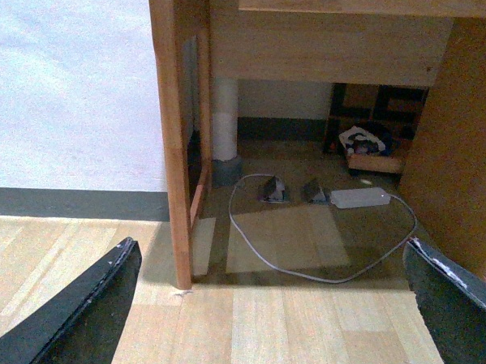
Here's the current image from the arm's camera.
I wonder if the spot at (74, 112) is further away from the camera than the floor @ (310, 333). Yes
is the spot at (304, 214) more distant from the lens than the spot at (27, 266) Yes
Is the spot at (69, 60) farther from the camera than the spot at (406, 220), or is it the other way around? spot at (406, 220)
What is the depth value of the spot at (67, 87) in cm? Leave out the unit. 82.4
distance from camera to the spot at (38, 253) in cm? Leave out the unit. 86.0
